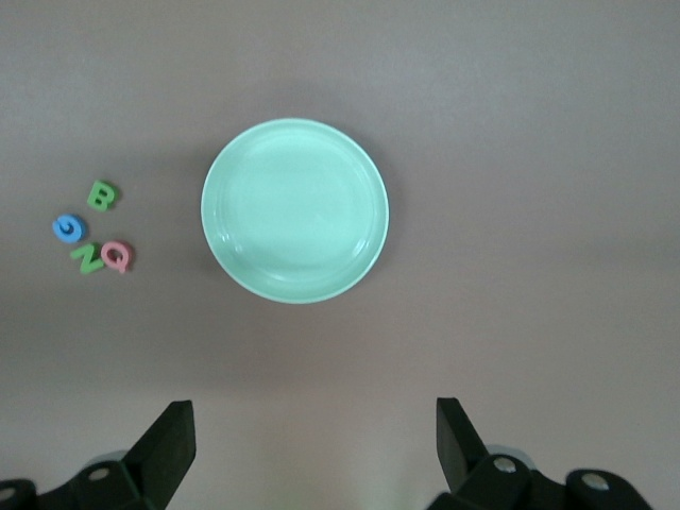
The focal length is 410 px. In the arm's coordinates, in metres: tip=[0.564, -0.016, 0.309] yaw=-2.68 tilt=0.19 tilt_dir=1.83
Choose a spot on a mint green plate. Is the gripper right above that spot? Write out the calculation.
Mint green plate: at (295, 211)
Where the gripper would land: (340, 226)
Error right in the picture ≈ -0.050 m
Error up in the picture ≈ 0.017 m
Picture right, in the arm's axes = (cos(yaw), sin(yaw)) = (cos(-2.68), sin(-2.68)) = (-0.895, -0.445)
Picture up, in the arm's axes = (-sin(yaw), cos(yaw)) = (0.445, -0.895)
Move = error right · picture right + error up · picture up = -0.050 · (-0.895, -0.445) + 0.017 · (0.445, -0.895) = (0.052, 0.007) m
Target = tip + move = (0.564, -0.016) + (0.052, 0.007) = (0.616, -0.009) m
Length of the move = √(0.052² + 0.007²) = 0.052 m
Lined up (within 0.02 m)? 0.052 ≥ 0.02, so no
